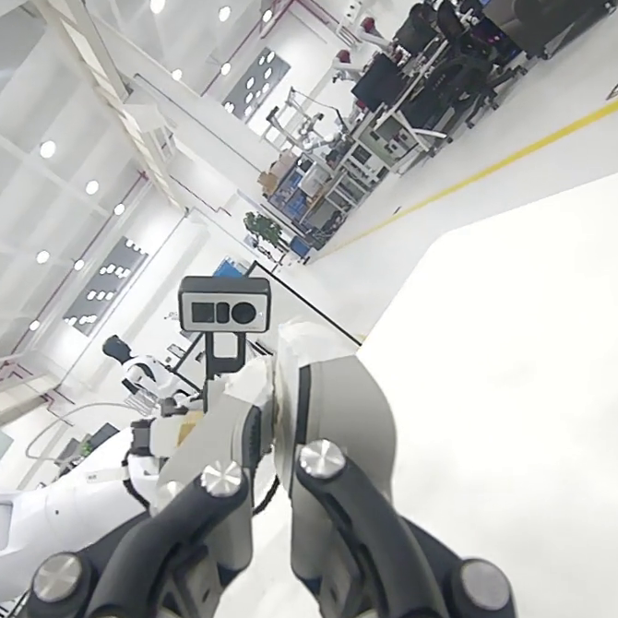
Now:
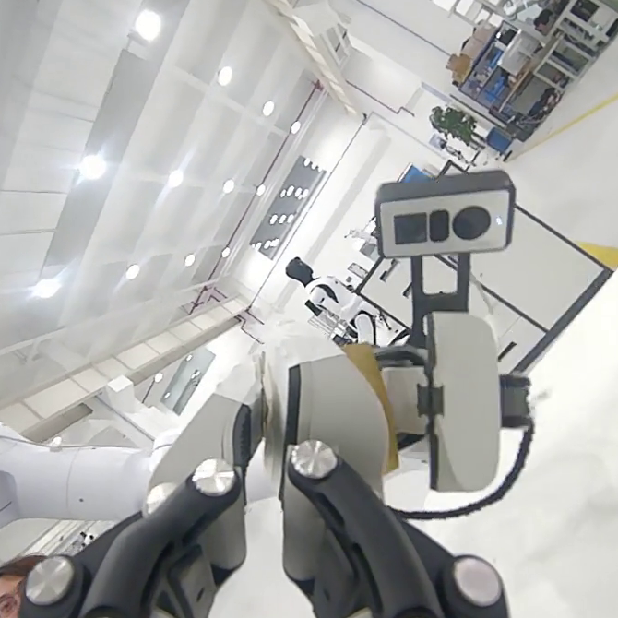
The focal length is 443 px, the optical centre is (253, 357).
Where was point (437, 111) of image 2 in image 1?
[250, 215]
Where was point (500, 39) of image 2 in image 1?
[300, 166]
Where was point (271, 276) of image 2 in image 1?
[86, 353]
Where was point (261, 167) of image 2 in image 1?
[81, 242]
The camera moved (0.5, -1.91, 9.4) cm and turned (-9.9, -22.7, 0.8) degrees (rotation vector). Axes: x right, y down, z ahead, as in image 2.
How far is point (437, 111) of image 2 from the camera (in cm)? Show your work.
Same point in image 1: (250, 215)
Lens distortion: too large to triangulate
Estimated depth ≈ 568.9 cm
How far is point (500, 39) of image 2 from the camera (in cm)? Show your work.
Same point in image 1: (300, 166)
Lens distortion: too large to triangulate
Estimated depth ≈ 504.1 cm
